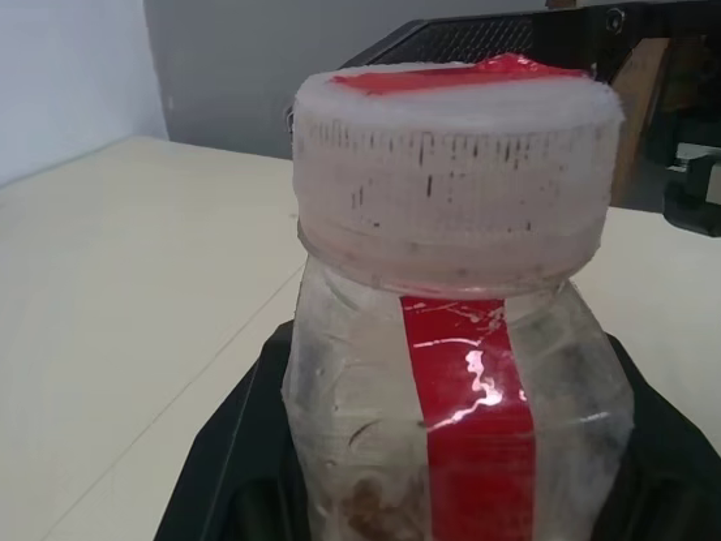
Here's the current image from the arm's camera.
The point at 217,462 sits 6.1 cm from the camera.
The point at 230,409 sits 6.9 cm from the camera.
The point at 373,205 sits 5.8 cm from the camera.
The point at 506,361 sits 5.9 cm from the camera.
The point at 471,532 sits 6.0 cm from the camera.
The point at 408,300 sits 6.2 cm from the camera.
